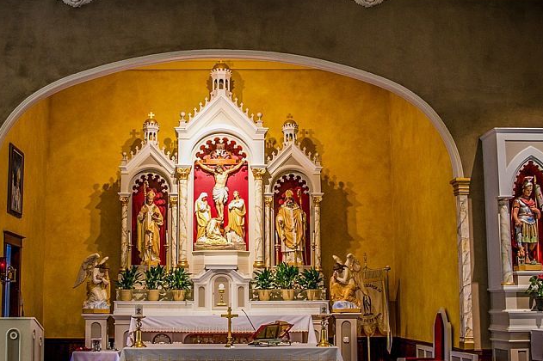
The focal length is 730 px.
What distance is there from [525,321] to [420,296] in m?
3.08

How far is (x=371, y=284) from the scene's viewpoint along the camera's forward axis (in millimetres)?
11485

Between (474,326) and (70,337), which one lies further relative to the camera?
(70,337)

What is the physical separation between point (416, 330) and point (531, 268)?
3.23 metres

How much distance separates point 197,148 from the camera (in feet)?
35.1

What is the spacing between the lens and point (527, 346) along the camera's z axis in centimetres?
749

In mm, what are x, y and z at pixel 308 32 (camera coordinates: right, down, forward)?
(408, -1666, 8360)

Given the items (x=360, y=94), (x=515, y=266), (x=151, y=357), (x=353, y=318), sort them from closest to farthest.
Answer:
(x=151, y=357) < (x=515, y=266) < (x=353, y=318) < (x=360, y=94)

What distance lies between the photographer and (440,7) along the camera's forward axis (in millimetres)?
8543

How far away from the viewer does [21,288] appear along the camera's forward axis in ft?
34.0

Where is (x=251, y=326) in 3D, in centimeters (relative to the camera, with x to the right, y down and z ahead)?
(-26, 188, 937)

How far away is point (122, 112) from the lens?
38.9 ft

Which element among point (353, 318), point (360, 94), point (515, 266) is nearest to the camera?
point (515, 266)

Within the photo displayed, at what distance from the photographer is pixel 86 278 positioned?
10287 mm

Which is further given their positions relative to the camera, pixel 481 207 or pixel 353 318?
pixel 353 318

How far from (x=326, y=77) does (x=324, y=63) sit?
3.89 meters

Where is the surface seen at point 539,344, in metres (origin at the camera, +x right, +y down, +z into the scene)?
(2.61, 1.61, 7.32)

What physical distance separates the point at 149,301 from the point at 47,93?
3.38 meters

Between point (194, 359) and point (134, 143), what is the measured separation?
19.0ft

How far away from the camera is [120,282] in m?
10.2

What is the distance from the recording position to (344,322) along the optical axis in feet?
33.3

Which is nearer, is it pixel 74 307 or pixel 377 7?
pixel 377 7

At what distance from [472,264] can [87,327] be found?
5.27 metres
